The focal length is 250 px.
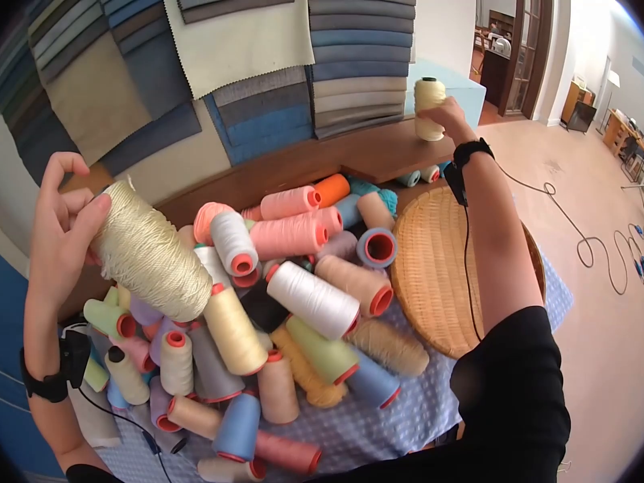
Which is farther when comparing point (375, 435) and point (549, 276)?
point (549, 276)

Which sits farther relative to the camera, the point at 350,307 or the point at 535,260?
the point at 535,260

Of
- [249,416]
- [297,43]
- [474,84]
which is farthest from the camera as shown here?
[474,84]

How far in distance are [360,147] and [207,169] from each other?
325 millimetres

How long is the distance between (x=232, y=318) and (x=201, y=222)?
186 mm

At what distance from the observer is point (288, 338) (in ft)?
1.006

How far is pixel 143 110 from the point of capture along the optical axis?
28.9 centimetres

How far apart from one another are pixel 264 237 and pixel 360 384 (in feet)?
0.806

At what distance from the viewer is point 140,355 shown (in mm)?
283

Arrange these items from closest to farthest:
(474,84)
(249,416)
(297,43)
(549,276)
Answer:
1. (249,416)
2. (297,43)
3. (549,276)
4. (474,84)

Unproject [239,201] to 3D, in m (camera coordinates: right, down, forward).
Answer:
(-0.158, -0.077, 0.452)

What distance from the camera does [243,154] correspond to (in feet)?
1.646

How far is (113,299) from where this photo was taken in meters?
0.343

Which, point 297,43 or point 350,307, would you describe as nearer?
point 350,307

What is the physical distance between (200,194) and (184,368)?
1.142 ft

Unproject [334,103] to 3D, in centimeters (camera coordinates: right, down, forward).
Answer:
(2.6, -29.2, 46.5)

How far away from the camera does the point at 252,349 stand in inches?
10.14

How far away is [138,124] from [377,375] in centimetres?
55.1

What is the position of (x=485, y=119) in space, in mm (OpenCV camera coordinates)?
(2224, -1659, 2513)

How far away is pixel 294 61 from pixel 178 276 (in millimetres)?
389

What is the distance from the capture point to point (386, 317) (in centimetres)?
37.1

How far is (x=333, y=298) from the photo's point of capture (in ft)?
0.864

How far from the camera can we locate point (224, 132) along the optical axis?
1.435 ft
